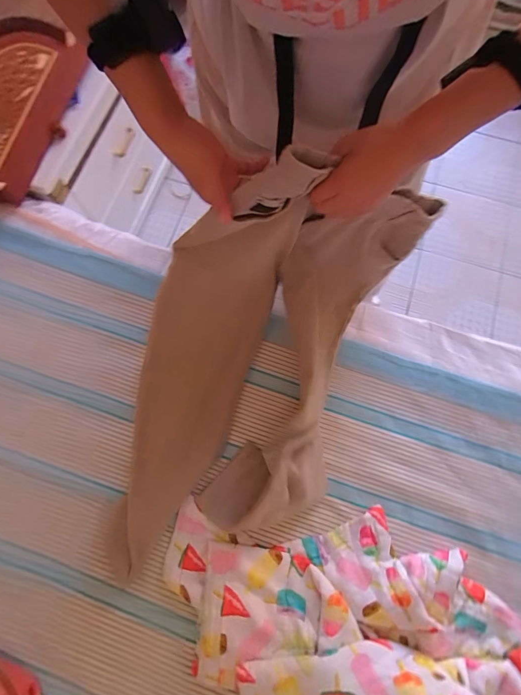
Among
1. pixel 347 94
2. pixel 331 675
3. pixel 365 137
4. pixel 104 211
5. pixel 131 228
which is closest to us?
pixel 365 137

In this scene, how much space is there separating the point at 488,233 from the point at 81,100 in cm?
139.0

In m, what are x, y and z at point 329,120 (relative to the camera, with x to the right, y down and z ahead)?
(0.100, -0.327, 0.502)

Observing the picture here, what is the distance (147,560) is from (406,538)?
1.604 ft

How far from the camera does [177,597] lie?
644 millimetres

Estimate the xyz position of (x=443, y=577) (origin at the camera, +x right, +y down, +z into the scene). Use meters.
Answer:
(0.312, 0.390, 0.612)

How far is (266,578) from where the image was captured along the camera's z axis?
2.055 ft

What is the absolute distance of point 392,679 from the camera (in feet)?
1.843

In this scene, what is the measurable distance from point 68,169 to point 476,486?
1.143 meters

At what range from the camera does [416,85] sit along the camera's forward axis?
47.6 cm

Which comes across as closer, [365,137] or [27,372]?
[365,137]

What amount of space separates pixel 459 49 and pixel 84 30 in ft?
1.479

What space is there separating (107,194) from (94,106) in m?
0.230

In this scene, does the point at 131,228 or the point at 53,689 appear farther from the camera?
the point at 131,228

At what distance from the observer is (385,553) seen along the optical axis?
654 millimetres

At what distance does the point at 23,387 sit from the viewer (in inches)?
30.46

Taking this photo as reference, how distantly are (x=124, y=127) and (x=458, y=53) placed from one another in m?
0.886

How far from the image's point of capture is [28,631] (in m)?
0.607

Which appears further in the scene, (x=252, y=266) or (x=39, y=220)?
(x=39, y=220)

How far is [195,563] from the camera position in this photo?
2.130 ft

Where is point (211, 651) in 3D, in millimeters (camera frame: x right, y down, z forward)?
(-80, 497, 591)

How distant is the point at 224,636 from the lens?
1.941 ft

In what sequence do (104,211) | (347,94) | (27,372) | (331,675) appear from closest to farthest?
(347,94)
(331,675)
(27,372)
(104,211)
